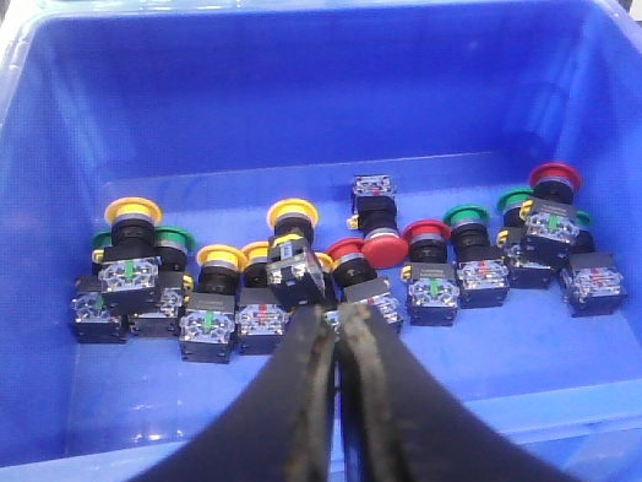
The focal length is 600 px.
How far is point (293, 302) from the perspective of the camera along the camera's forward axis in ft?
1.357

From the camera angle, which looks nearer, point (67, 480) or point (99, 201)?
point (67, 480)

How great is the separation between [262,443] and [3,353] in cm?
28.5

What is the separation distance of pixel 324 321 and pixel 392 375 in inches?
1.09

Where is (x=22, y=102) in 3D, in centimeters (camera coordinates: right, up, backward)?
(-18.1, 8.4, -36.8)

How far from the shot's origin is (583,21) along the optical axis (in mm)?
450

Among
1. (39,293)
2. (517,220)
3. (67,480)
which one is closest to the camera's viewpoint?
(67,480)

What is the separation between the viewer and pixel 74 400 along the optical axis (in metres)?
0.402

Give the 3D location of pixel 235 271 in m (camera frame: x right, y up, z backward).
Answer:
(-0.062, -0.022, -0.444)

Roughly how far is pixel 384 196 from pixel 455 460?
0.426 metres

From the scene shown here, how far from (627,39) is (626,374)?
23.3 cm

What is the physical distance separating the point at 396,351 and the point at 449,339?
1.165 feet

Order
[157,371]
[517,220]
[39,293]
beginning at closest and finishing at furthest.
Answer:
[39,293] → [157,371] → [517,220]

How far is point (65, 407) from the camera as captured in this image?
393 millimetres

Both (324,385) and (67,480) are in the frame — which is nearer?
(324,385)

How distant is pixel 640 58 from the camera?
399mm

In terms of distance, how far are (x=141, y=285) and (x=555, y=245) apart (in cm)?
28.7

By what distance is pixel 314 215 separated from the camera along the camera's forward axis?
17.83 inches

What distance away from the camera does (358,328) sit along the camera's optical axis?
111 millimetres

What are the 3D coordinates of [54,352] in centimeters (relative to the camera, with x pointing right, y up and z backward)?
(-16.5, -6.8, -38.3)

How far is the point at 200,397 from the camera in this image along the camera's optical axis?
0.410m

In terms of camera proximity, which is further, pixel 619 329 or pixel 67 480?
pixel 619 329

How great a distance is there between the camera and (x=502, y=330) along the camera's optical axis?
1.465 feet
